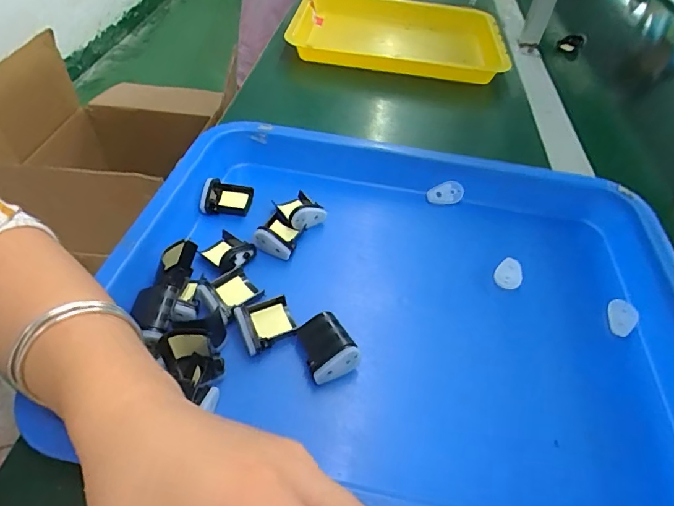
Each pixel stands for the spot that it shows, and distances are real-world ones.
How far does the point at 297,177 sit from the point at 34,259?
0.257 meters

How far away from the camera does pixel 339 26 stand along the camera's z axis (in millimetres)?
794

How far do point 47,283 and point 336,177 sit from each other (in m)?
0.280

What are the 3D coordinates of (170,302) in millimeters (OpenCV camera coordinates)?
(-117, 35, 308)

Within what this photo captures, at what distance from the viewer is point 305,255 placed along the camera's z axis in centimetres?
38.8

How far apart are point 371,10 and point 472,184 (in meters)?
0.516

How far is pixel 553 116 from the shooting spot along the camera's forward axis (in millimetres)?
634

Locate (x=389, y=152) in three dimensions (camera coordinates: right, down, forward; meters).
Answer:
(0.053, -0.101, 0.437)

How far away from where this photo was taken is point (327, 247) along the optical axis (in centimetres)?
39.7

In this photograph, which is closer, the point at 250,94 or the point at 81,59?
the point at 250,94

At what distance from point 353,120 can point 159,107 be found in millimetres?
791

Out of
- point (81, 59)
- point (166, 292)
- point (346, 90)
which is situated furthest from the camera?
point (81, 59)

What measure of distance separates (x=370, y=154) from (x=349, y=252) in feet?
0.368

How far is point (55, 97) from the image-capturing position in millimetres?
1050

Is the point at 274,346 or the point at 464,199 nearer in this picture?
the point at 274,346

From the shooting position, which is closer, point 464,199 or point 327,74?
point 464,199

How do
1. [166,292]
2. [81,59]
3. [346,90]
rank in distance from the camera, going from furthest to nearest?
[81,59], [346,90], [166,292]

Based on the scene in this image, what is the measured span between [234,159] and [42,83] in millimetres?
868

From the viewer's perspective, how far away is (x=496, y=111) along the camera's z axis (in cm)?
62.4

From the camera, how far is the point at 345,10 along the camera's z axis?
784mm

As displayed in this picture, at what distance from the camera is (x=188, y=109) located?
3.773 feet

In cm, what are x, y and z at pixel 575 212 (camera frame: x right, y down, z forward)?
(23.3, -4.0, 42.7)

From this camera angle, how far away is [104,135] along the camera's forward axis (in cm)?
118.2
